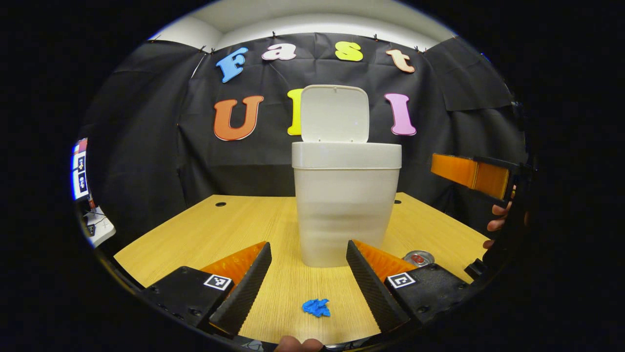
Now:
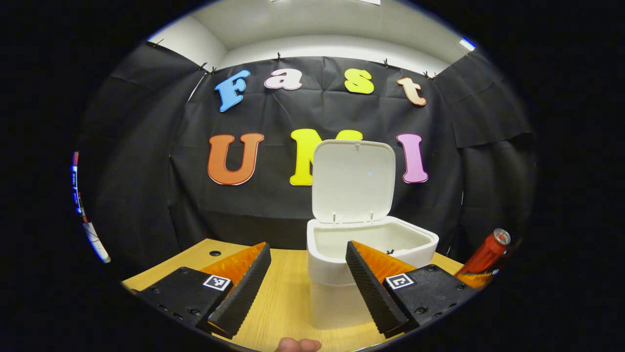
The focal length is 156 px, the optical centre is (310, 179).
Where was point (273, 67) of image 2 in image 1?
[269, 43]
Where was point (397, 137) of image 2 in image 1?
[385, 95]
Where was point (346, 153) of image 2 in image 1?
[326, 96]
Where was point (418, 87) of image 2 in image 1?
[406, 57]
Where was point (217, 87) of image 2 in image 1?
[217, 63]
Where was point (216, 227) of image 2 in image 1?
[221, 180]
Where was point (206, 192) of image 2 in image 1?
[213, 150]
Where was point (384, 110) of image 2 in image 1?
[372, 74]
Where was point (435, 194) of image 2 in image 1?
[426, 149]
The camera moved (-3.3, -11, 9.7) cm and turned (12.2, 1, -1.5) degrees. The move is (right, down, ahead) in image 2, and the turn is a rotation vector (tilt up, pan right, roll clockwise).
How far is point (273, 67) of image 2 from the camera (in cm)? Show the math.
In image 1: (269, 43)
Lens distortion: too large to triangulate
Estimated depth ≈ 69.1 cm
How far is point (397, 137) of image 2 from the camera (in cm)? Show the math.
In image 1: (385, 95)
Lens distortion: too large to triangulate
Estimated depth ≈ 70.8 cm
